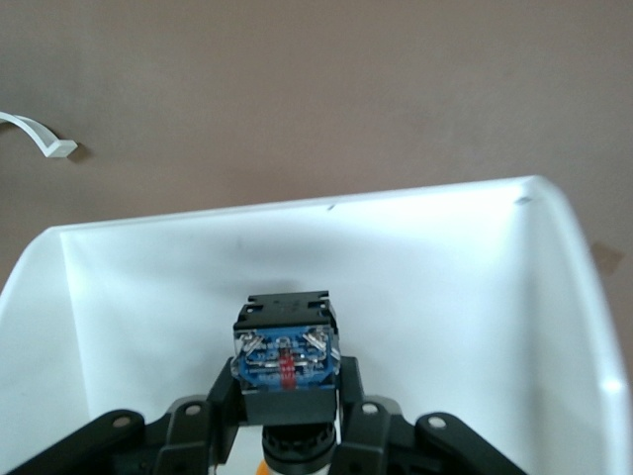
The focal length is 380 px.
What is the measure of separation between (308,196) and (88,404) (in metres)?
0.260

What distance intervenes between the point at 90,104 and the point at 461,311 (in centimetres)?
45.1

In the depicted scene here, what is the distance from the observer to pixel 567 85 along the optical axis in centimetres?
35.4

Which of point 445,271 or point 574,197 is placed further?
point 574,197

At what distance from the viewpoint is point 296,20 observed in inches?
15.14

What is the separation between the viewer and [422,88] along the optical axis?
374 mm

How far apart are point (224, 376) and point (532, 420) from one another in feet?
0.478

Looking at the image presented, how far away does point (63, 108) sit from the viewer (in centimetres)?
43.6

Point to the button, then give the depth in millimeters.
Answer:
(285, 358), 127 millimeters

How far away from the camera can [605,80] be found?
1.146 ft

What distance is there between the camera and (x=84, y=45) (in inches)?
16.69

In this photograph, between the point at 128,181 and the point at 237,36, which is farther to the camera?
the point at 128,181

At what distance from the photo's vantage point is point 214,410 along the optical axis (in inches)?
4.65

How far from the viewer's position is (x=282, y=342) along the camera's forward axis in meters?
0.127

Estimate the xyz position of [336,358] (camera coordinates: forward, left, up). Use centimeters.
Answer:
(13.2, -0.6, -4.1)

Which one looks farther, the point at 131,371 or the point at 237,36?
the point at 237,36

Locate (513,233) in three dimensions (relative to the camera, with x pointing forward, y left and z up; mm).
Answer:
(167, -85, 3)

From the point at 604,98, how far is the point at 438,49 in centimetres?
15.9
